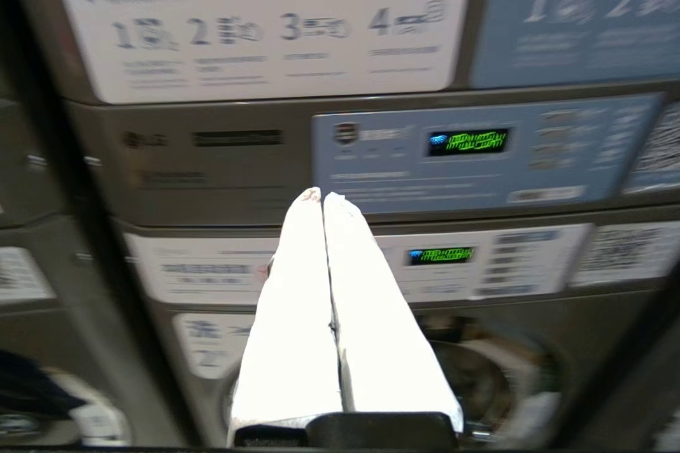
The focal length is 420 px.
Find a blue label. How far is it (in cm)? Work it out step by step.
Position in the image: (553, 163)
Edges: (313, 167), (635, 147)
Size in the image = √((635 - 313)² + (167 - 147)²) = 323 px
Actual size ≈ 28.6 cm
Distance = focal length · actual size / size in the image = 420 · 28.6 / 323 = 37.2 cm
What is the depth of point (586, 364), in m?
0.605
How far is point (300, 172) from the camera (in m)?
0.382
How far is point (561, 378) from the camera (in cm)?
62.3
